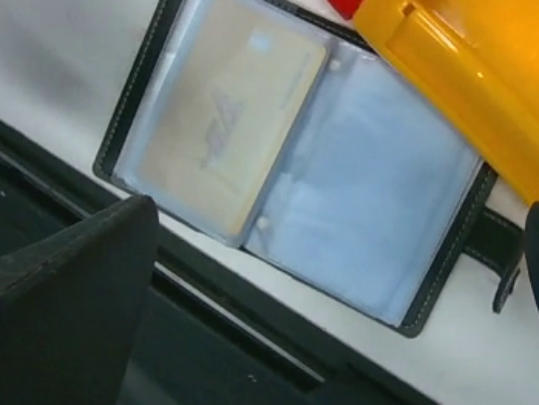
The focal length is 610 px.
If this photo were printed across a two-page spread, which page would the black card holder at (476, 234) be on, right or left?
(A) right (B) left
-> (A) right
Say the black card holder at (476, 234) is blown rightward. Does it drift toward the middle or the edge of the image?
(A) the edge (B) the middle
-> (A) the edge
